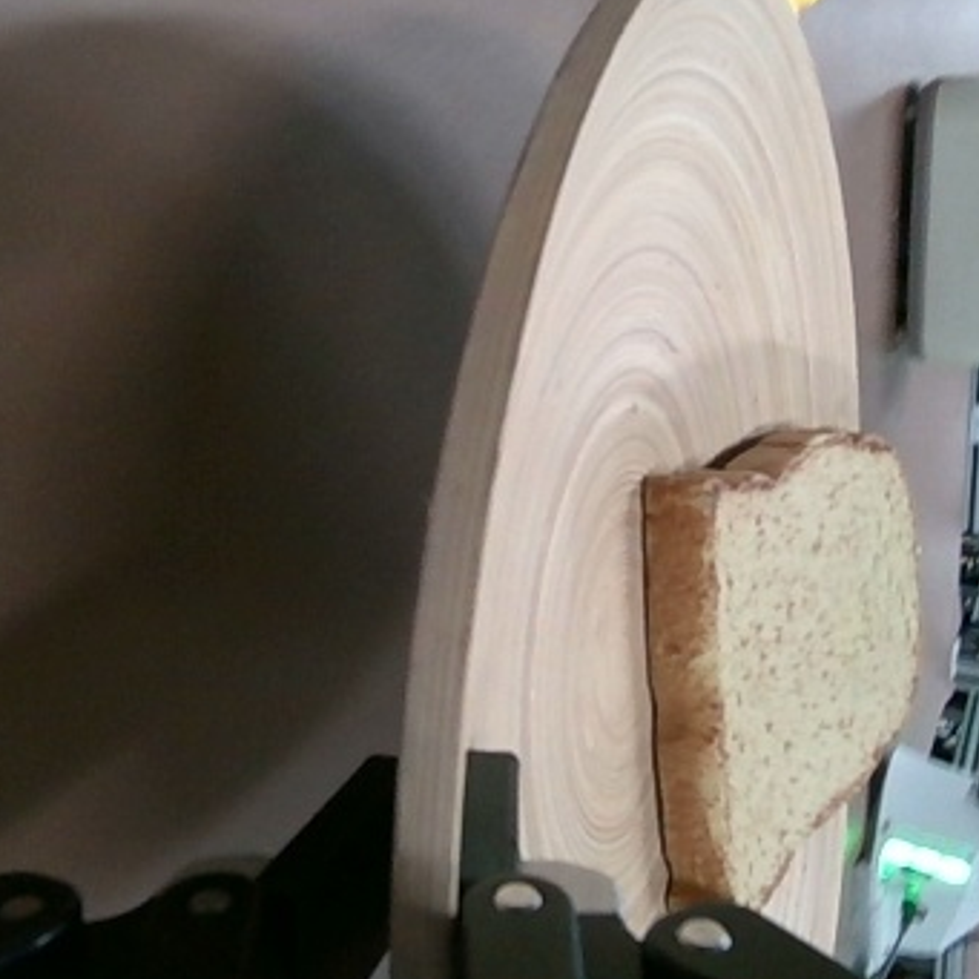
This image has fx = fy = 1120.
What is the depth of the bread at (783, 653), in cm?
26.1
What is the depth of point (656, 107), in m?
0.203
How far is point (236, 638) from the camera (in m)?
0.238
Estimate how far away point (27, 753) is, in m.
0.192
